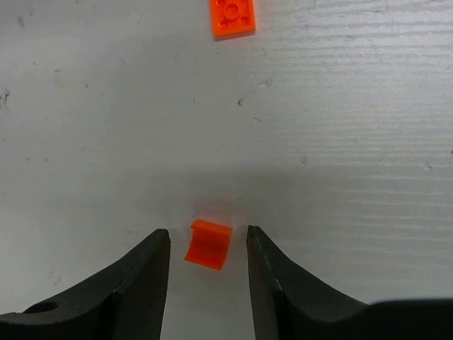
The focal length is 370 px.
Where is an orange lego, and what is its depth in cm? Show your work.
Position in the image: (211, 237)
Edges: (202, 265), (213, 223)
Apparent size = sqrt((213 - 202)^2 + (265 - 223)^2) = 43 px
Physical size: about 1.8 cm
Depth = focal length * physical size / apparent size = 370 * 1.8 / 43 = 15.5 cm
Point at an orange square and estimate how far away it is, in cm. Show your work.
Position in the image: (232, 9)
Edges: (210, 14), (253, 8)
Apparent size = sqrt((253 - 210)^2 + (14 - 8)^2) = 43 px
Physical size: about 1.6 cm
Depth = focal length * physical size / apparent size = 370 * 1.6 / 43 = 13.8 cm
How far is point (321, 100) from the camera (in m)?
0.139
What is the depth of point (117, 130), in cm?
15.8
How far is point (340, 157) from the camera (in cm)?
14.1
